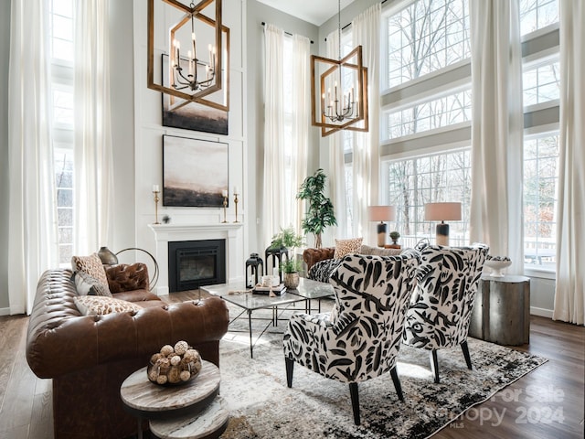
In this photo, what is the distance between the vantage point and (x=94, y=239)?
507cm

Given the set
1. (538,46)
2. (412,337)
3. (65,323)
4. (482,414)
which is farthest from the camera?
(538,46)

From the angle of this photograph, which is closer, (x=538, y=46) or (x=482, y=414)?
(x=482, y=414)

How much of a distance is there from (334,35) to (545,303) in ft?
20.1

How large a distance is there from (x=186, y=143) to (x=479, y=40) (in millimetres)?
4601

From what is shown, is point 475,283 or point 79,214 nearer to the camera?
point 475,283

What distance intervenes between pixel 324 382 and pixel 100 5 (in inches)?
229

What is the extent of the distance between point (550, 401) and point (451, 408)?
0.71 metres

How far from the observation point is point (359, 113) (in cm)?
441

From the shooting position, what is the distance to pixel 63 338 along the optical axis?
1635mm

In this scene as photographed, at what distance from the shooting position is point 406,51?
6.19 meters

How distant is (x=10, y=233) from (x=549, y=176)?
6.79 metres

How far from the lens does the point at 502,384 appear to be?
257 centimetres

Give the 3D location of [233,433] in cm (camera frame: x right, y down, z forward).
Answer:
(-33, 121, 201)

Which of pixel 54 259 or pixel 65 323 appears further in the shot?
pixel 54 259

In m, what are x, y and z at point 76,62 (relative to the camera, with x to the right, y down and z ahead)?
(-3.02, -2.19, 4.97)

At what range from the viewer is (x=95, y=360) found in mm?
1725

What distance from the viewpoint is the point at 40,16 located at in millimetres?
4691

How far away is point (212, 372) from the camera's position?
178 centimetres

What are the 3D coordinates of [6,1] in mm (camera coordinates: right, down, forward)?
(-3662, -2795, 4555)

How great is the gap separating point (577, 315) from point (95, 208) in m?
6.18

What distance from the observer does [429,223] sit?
5.86 m

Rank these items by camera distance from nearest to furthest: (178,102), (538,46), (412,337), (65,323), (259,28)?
(65,323), (412,337), (538,46), (178,102), (259,28)
